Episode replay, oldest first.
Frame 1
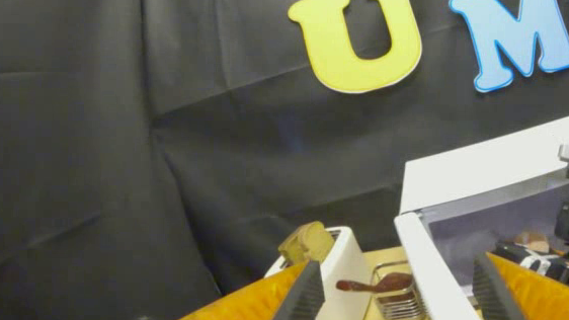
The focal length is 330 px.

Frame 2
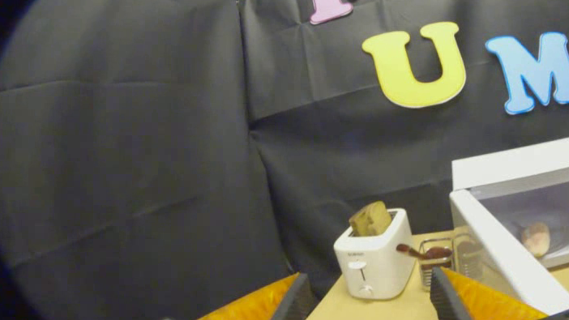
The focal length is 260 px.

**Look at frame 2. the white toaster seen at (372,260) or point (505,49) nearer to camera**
the white toaster seen at (372,260)

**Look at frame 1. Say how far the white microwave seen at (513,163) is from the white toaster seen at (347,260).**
35.1 cm

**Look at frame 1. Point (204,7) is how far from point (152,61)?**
24.1 cm

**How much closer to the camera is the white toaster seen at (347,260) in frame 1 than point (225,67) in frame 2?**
36.4 cm

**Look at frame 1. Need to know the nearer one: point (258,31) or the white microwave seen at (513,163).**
the white microwave seen at (513,163)

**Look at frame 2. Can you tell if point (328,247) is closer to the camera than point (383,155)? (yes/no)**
no

